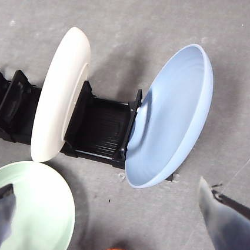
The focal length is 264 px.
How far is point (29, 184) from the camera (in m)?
0.46
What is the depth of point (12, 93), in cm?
43.6
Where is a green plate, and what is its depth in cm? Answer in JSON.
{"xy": [43, 218], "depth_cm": 43.1}
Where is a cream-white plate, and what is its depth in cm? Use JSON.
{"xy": [61, 94], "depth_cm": 29.9}
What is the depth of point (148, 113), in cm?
43.2
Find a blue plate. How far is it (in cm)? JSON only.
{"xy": [173, 118], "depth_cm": 36.0}
